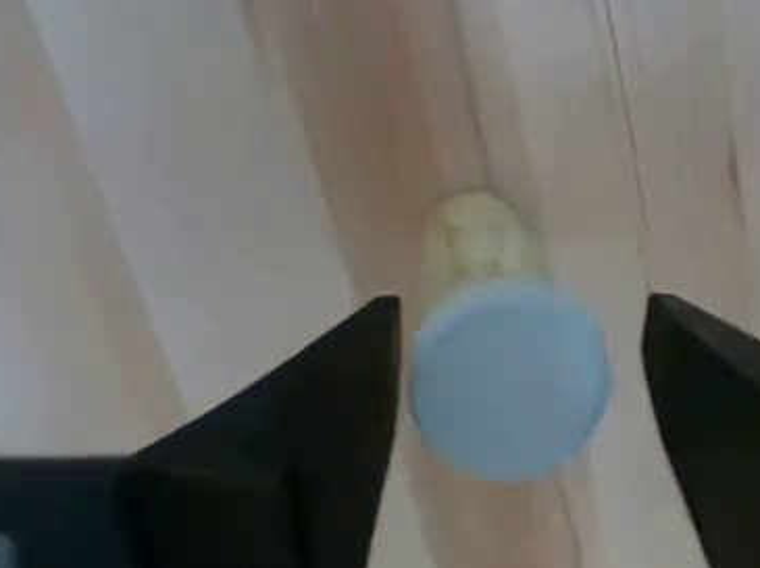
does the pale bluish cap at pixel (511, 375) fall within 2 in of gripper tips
yes
